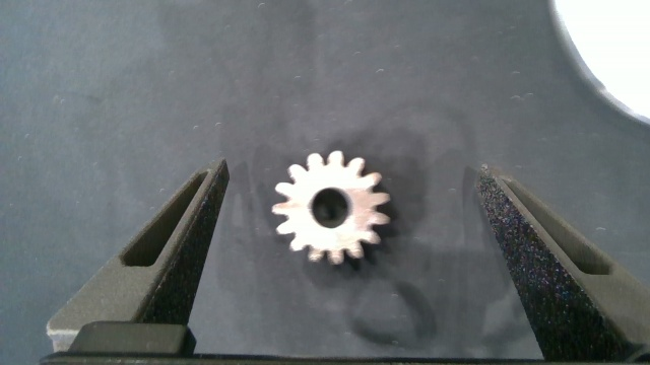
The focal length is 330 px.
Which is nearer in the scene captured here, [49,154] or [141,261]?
[141,261]

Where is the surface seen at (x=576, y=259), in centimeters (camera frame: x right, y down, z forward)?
(6.5, 2.0, 8.4)

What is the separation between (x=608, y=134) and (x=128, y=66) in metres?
0.214

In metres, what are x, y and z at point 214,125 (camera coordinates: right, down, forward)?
(-0.049, -0.026, 0.147)

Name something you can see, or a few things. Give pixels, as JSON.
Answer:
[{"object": "loose gear", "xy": [332, 207]}]

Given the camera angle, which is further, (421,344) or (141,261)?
(421,344)

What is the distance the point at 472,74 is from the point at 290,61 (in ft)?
0.259

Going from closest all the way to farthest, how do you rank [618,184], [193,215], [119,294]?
[119,294]
[193,215]
[618,184]

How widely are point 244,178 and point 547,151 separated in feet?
0.441

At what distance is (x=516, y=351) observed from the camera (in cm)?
15.0

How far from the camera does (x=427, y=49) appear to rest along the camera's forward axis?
5.58 inches

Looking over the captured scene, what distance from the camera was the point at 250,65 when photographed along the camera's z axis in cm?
14.4

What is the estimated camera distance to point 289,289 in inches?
5.98

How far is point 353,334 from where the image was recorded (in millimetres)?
152

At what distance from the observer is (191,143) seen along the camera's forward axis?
0.485ft

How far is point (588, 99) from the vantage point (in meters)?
0.141

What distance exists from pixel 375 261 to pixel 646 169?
4.88 inches

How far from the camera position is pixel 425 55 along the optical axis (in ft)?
0.466
